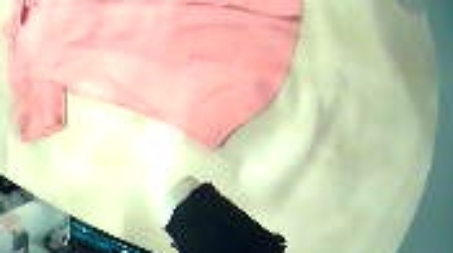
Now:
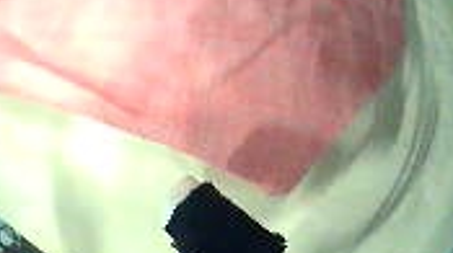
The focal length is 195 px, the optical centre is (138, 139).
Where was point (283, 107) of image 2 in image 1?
[219, 125]
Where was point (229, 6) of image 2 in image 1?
[199, 93]
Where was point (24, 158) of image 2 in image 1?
[103, 162]
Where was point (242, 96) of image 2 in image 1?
[204, 123]
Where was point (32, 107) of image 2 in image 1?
[113, 133]
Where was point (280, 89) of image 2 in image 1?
[217, 119]
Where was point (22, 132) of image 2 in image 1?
[103, 147]
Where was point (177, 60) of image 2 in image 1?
[182, 113]
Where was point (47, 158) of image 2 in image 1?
[120, 160]
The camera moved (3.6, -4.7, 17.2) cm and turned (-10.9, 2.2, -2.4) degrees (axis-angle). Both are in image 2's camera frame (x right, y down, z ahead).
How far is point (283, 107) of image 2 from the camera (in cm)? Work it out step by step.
Same point in image 1: (219, 125)
Lens distortion: too large to triangulate
Depth by eye ≈ 7.2 cm
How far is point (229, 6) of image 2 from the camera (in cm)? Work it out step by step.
Same point in image 1: (199, 93)
Lens distortion: too large to triangulate
Depth by eye ≈ 7.3 cm
